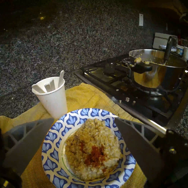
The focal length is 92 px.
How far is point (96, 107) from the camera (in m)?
0.293
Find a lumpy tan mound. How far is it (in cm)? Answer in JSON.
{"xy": [94, 144], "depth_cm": 18.0}
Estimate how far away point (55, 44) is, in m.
0.470
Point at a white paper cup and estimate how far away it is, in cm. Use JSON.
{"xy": [53, 100], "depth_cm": 22.9}
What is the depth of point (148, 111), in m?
0.255
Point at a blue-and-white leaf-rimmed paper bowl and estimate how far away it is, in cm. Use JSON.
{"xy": [54, 132], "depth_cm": 19.9}
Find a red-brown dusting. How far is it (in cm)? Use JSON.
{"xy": [94, 153], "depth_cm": 16.3}
